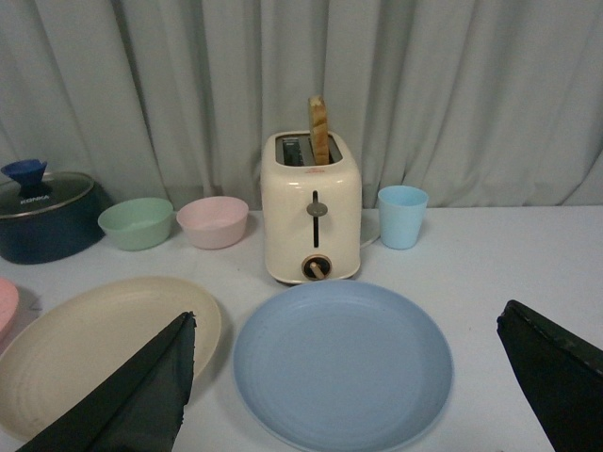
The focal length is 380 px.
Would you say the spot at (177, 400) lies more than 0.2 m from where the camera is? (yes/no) No.
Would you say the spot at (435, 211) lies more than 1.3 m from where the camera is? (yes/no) No.
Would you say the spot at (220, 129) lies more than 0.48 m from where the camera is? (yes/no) Yes.
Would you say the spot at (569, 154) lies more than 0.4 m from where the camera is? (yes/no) Yes.
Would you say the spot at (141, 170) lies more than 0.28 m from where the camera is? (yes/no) Yes.
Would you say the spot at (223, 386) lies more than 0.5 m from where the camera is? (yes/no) No.
